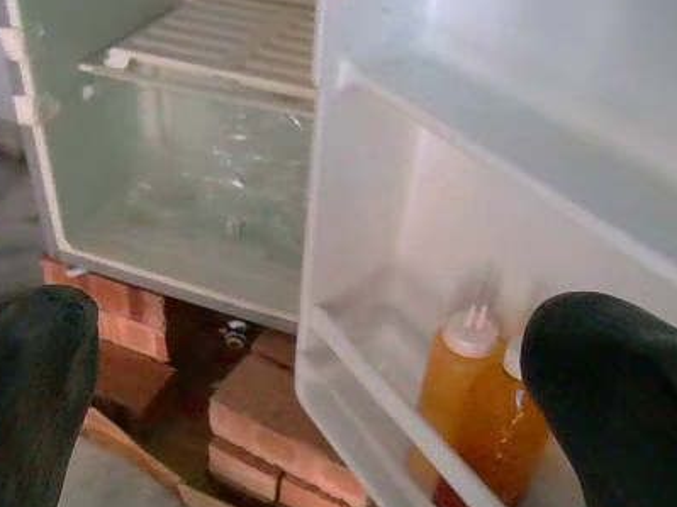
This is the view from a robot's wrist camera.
**Am I right that the matt white cap at (470, 333) is wider than 20 mm?**
Yes

**Estimate how far from the lens the matt white cap at (470, 333) is. Answer in millimetres. A rough figure will do.**
About 503 mm

**Depth of the fridge from the viewer, in millimetres? A rough figure will do.**
About 481 mm

